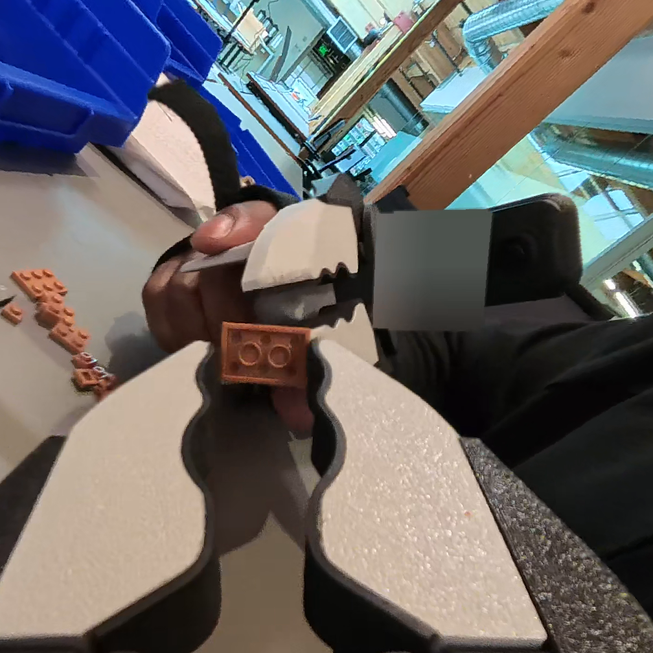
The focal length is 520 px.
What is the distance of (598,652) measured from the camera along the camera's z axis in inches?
2.39

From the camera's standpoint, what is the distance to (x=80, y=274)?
0.28m

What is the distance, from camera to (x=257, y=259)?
0.503 ft

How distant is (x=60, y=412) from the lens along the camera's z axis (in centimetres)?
19.6

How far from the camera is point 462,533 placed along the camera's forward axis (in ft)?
0.24

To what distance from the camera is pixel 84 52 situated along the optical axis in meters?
0.38

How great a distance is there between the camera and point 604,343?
0.40 m

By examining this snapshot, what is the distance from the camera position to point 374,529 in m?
0.07

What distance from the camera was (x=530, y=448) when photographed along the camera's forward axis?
1.231 ft
